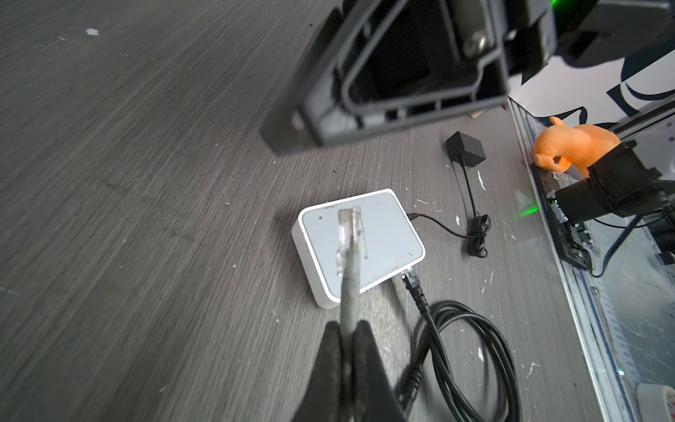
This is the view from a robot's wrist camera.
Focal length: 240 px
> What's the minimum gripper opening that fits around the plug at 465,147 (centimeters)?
4.2 cm
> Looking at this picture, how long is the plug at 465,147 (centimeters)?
6.1 cm
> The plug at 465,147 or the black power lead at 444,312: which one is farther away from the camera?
the plug
